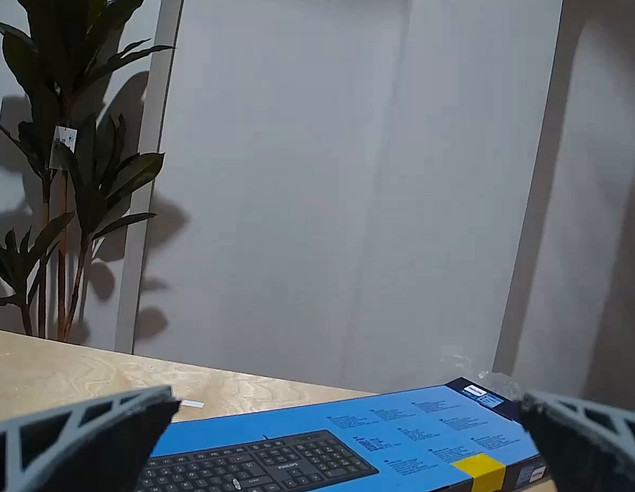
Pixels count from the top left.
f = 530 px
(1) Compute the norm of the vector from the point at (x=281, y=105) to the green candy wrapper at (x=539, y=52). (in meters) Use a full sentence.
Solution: I'd need a view that shows the green candy wrapper, and this one doesn't.
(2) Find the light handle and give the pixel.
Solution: There isn't a light handle in this view.
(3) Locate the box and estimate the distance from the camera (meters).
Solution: (x=338, y=469), 0.38 m
